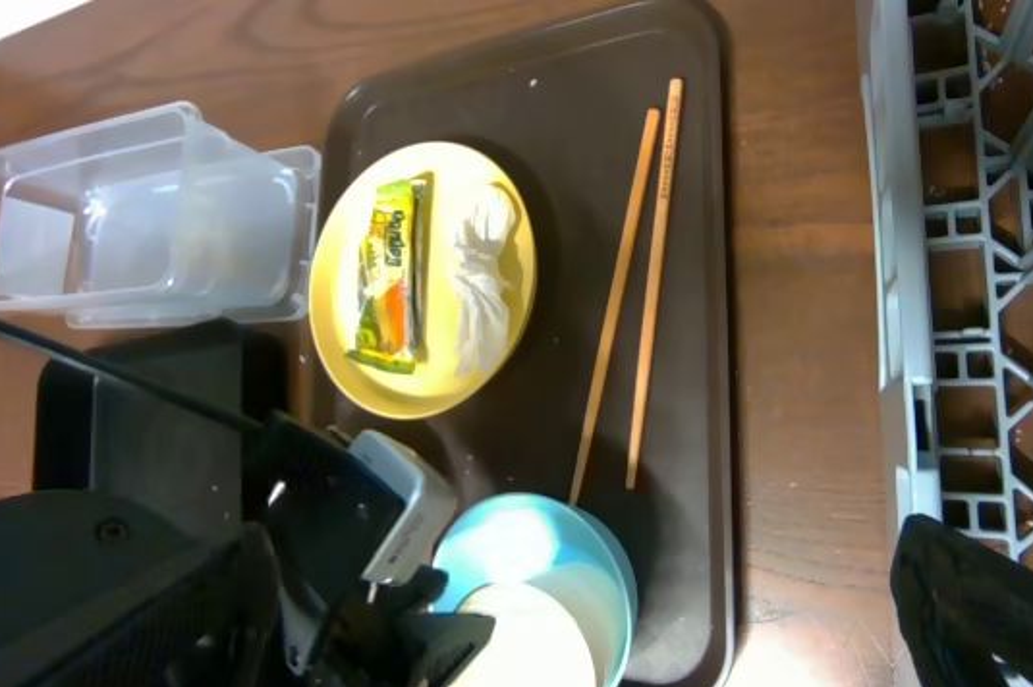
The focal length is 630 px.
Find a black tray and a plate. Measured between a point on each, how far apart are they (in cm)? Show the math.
Black tray: at (541, 97), depth: about 40.6 cm
Plate: at (404, 396), depth: about 42.0 cm
Offset in the image plane: about 21.6 cm
Depth offset = 42.0 - 40.6 = 1.4 cm
Total distance = sqrt(offset in the image plane^2 + depth offset^2) = sqrt(21.6^2 + 1.4^2) = 21.6 cm
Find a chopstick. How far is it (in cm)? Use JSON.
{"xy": [651, 114], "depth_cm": 36.6}
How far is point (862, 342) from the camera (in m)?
0.314
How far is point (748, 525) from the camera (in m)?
0.327
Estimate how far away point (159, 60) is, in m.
0.600
